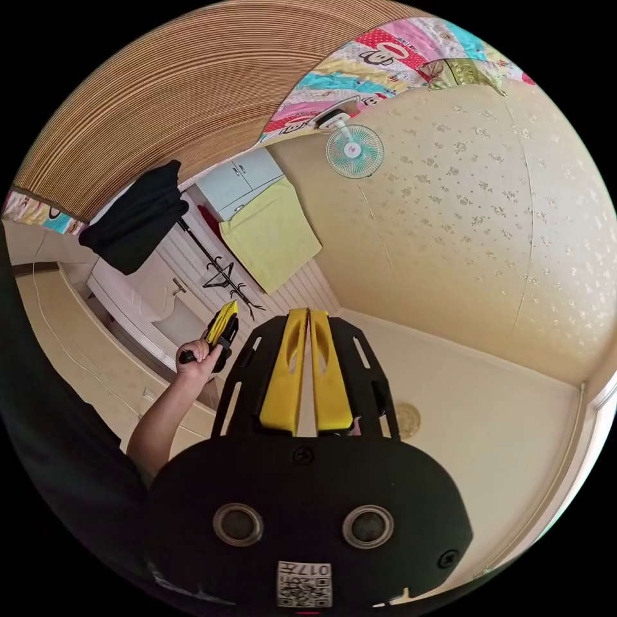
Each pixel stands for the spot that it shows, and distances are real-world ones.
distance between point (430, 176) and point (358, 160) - 63.1 cm
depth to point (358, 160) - 108.3 cm
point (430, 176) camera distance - 104.3 cm
